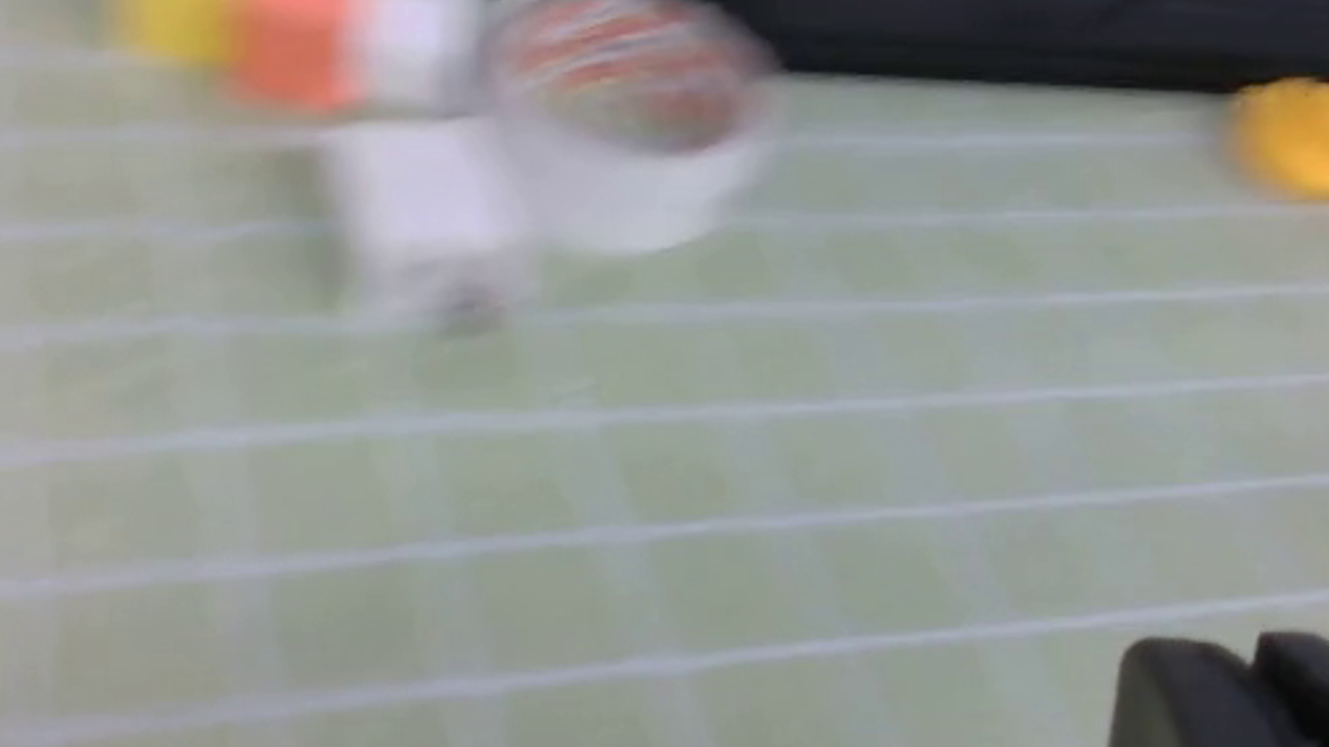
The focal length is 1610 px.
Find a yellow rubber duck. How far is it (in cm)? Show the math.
Location: (1311, 140)
Opposite edges: (1324, 84), (1324, 198)
Size in pixels = 198 − 84 = 114 px
Real size ≈ 4.2 cm
Distance = focal length × real size ÷ size in pixels = 1610 × 4.2 ÷ 114 = 59.3 cm
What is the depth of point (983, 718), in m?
0.405
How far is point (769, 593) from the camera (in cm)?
41.9
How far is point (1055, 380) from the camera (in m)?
0.503
